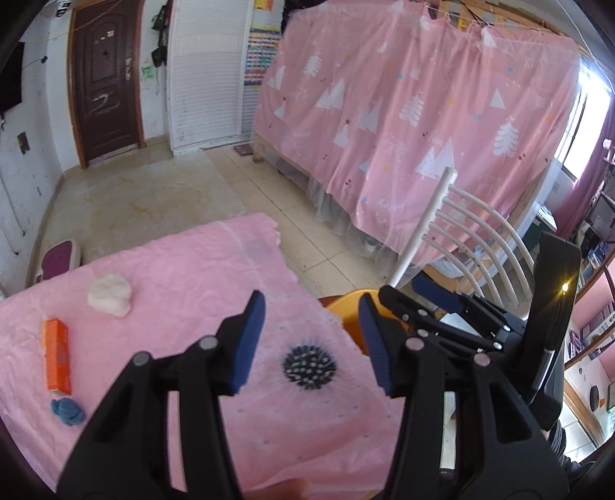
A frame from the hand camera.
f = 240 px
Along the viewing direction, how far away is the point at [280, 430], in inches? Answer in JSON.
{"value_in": 6.1}
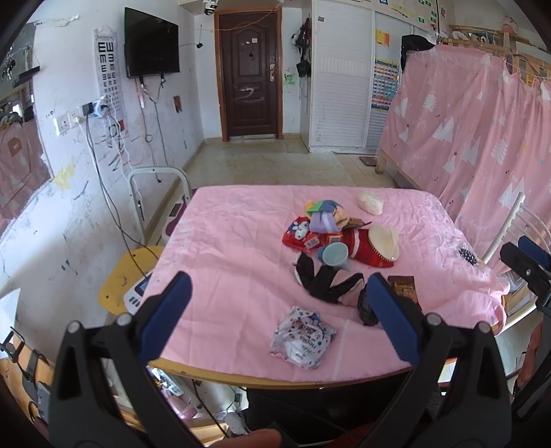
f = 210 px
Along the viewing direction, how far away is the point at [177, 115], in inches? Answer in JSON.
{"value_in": 73.2}
